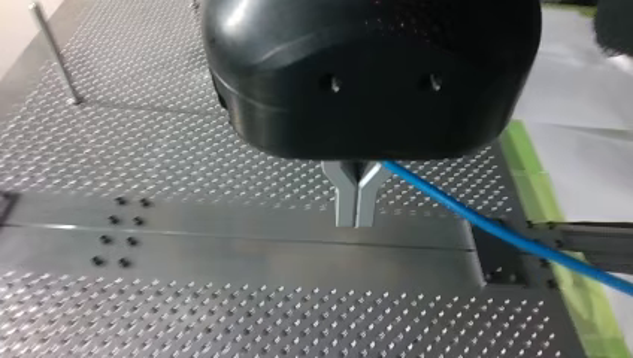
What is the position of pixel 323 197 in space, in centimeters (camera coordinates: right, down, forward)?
(0.2, 0.6, 60.7)

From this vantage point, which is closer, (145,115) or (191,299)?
(191,299)

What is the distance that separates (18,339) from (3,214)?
172 millimetres

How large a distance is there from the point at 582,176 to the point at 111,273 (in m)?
0.65

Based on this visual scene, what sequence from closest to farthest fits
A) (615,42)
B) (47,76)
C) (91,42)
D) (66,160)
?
(66,160) → (47,76) → (91,42) → (615,42)

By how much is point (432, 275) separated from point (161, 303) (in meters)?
0.31

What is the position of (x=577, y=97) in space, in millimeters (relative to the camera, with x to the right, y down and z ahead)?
(459, -172, 820)

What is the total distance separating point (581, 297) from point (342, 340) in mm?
286

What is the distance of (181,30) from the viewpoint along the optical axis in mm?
851

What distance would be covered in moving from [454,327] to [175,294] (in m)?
0.31

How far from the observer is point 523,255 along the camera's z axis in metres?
0.57

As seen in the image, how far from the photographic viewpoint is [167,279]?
1.674 feet

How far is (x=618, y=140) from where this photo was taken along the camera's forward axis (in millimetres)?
735

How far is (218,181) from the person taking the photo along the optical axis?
61.2 cm

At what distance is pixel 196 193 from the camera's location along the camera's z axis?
0.59 m

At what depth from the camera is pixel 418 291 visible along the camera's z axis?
0.52 m

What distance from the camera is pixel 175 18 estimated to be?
0.88 meters

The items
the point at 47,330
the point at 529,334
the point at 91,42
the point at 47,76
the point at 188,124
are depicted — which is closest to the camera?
the point at 47,330

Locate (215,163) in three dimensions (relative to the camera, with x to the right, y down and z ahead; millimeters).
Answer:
(-148, -42, 634)

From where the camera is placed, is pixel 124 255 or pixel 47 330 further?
pixel 124 255

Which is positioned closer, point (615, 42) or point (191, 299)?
point (191, 299)

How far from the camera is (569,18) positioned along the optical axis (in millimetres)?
1018

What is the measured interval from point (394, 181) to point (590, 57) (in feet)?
1.97
